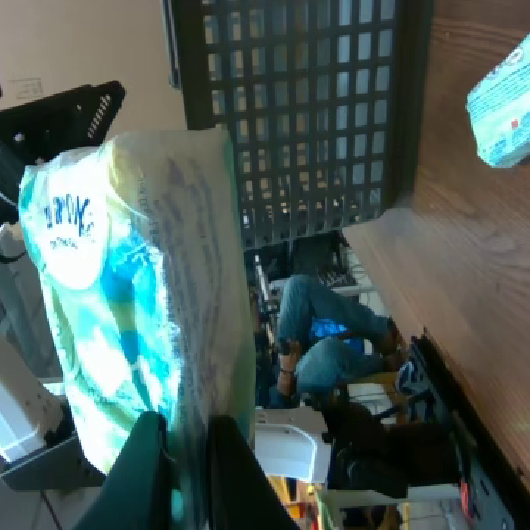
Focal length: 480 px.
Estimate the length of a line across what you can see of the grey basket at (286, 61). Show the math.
Actual size: about 23.3 cm
Edges: (189, 124), (389, 124)
Size in pixels = 389 - 189 = 200 px
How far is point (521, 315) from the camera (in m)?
0.406
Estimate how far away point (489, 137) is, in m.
0.369
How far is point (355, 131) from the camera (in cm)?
55.1
